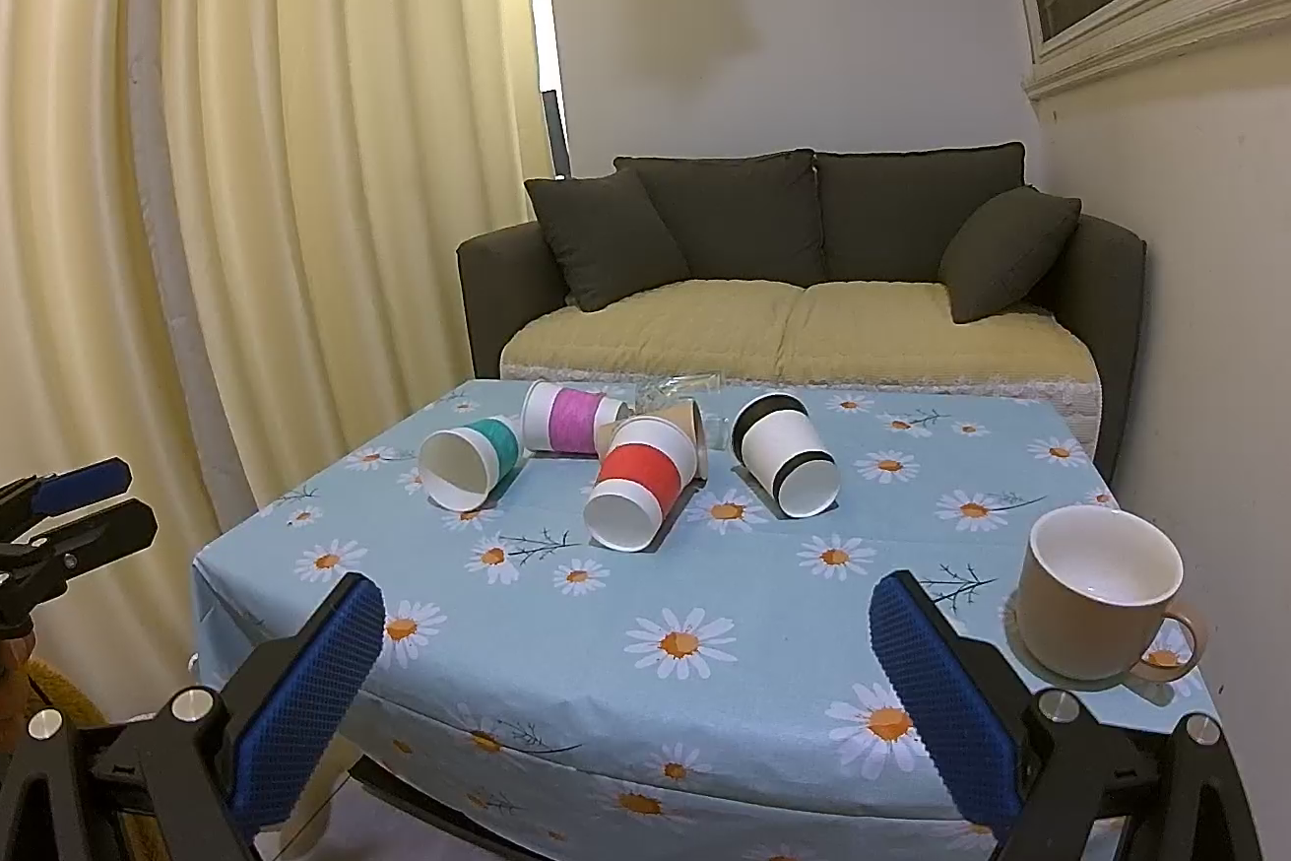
- In the camera image, which way should you not move to go from the beige mug at 1102,575 toward the black-banded white cup at 779,446, right or left?
= right
- If the black-banded white cup at 779,446 were moved to exactly where the beige mug at 1102,575 is, would it look smaller in the photo?
= no
- Suppose the left side of the image were blacked out. Would the beige mug at 1102,575 be hidden?
= no
